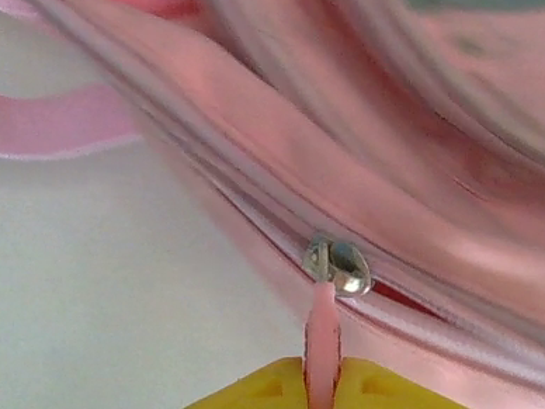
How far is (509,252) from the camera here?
97mm

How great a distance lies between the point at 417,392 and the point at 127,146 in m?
0.158

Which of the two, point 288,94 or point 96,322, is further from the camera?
point 96,322

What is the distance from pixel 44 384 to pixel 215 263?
7.0cm

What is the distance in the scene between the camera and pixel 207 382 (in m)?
0.206

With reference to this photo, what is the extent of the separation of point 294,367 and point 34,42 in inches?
6.68

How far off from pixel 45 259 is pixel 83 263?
12mm

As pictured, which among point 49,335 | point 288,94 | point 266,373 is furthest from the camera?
point 49,335

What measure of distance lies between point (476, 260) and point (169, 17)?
3.34 inches

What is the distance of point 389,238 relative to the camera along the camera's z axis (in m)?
0.097

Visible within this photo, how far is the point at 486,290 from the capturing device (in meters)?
0.094

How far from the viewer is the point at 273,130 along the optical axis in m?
0.105

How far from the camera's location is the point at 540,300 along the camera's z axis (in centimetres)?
9.4

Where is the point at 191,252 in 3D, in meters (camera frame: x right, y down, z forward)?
(-0.030, 0.018, 0.210)

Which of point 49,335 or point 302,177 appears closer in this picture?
point 302,177

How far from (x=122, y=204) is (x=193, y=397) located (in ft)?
0.244

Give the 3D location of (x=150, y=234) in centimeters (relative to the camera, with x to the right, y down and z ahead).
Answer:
(-4.4, 1.1, 20.7)

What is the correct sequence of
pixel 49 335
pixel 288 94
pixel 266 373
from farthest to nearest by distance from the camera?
pixel 49 335 > pixel 288 94 > pixel 266 373

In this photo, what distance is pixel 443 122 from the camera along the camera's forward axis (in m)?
0.129

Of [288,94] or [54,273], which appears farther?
[54,273]

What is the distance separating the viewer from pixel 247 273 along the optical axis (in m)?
0.214

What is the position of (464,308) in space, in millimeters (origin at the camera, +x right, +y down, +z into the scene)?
(33, 18, 94)

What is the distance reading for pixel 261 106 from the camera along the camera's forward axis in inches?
4.27
